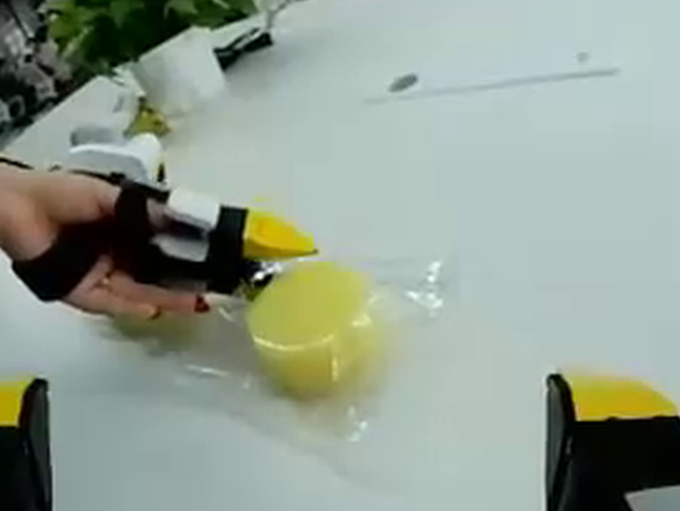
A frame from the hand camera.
Question: What is the distance between the camera and the potted green plant at (150, 13)? No need to be exact. Say it as you would aloud.
Answer: seven hundred thirty-two millimetres

Question: how far is it the potted green plant at (150, 13) to point (163, 61)
No need to be exact. Say it as you would aloud.
Answer: eighty-five millimetres

Question: Estimate the distance between the camera and point (242, 464). No need to be exact. Say it as you would aloud.
Answer: two hundred eighty-three millimetres

Question: Estimate how far from the lens point (340, 325) is. No need to be exact. Say it as you would aloud.
Answer: two hundred eighty-four millimetres

Question: Which has the lower depth value, point (417, 170) or point (354, 33)?
Answer: point (417, 170)

Question: How far is point (242, 464) to point (509, 260)? No need to be exact. Say it as you would aloud.
Answer: two hundred one millimetres

Question: So how far is point (340, 325) from point (123, 297)? No need to be exact. Say it as you would aloud.
Answer: one hundred fifty millimetres

Question: From this vantage point, how far off is point (163, 61)? No need to be exact. Say it as you would aloud.
Answer: seven hundred eighty-eight millimetres

